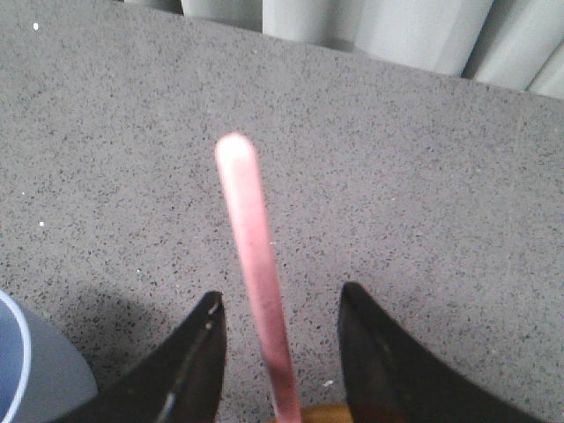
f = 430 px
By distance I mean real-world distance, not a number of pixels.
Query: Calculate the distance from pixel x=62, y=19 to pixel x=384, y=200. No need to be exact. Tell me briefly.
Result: Approximately 345 millimeters.
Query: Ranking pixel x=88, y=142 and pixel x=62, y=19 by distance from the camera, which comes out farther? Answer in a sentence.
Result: That would be pixel x=62, y=19.
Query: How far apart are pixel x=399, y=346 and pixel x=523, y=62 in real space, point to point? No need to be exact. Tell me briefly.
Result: ~350 millimeters
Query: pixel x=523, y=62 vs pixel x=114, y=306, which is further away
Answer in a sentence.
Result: Pixel x=523, y=62 lies farther out.
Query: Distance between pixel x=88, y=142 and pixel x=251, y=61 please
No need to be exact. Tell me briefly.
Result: Just about 154 millimeters.
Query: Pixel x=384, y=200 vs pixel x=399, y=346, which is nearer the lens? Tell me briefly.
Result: Should be pixel x=399, y=346.
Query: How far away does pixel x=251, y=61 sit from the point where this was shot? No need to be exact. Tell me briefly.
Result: About 388 millimeters from the camera.
